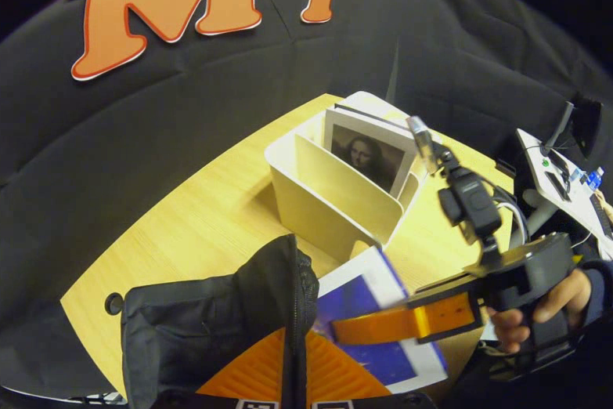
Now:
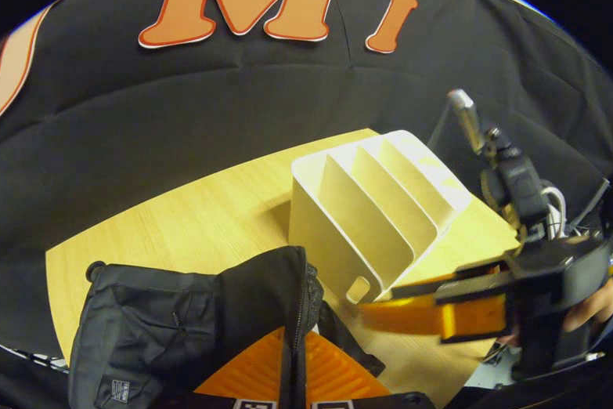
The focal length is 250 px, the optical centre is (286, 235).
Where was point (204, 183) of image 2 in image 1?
[185, 188]
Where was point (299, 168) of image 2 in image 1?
[271, 154]
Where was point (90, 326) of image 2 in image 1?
[132, 351]
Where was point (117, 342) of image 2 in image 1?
[161, 359]
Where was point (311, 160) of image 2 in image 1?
[281, 143]
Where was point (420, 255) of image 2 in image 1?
[407, 205]
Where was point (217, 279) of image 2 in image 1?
[233, 279]
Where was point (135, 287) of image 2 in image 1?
[161, 304]
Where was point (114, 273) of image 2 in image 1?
[138, 296]
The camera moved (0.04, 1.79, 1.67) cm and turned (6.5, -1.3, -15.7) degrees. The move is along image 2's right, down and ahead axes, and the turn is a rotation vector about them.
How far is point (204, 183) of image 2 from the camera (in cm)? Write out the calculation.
Match in image 1: (185, 188)
Lens distortion: too large to triangulate
Estimated depth ≈ 60.2 cm
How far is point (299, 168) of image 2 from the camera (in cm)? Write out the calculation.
Match in image 1: (271, 154)
Lens distortion: too large to triangulate
Estimated depth ≈ 38.9 cm
